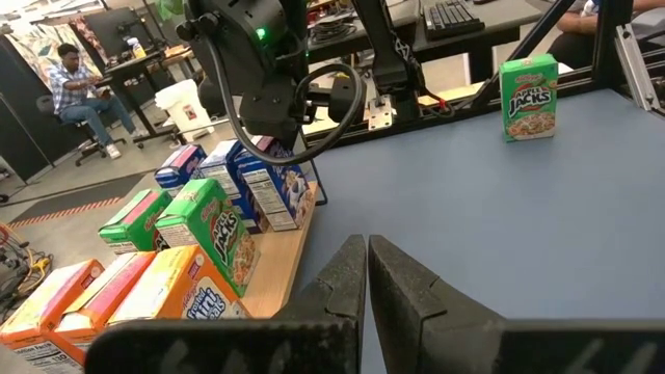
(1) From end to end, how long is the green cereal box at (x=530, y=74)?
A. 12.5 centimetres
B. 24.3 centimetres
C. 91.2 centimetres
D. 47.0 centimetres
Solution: A
